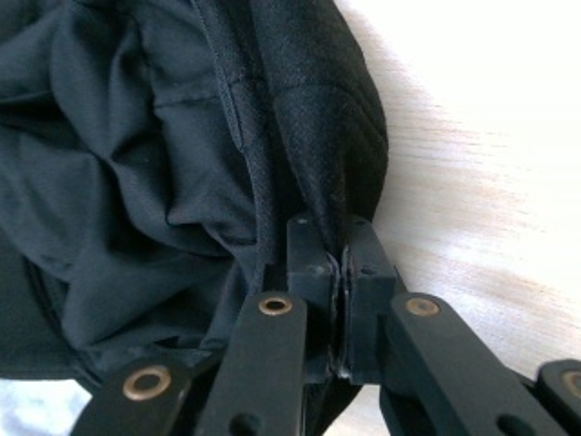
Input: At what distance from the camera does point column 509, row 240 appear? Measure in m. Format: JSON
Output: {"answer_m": 0.128}
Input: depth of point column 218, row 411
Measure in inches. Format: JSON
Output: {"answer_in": 2.0}
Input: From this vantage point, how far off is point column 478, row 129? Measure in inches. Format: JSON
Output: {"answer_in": 5.1}
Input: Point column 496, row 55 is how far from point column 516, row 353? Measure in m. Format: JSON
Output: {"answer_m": 0.097}
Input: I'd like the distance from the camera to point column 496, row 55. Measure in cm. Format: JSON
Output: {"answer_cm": 12.3}
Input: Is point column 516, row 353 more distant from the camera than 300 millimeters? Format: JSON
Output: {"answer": false}
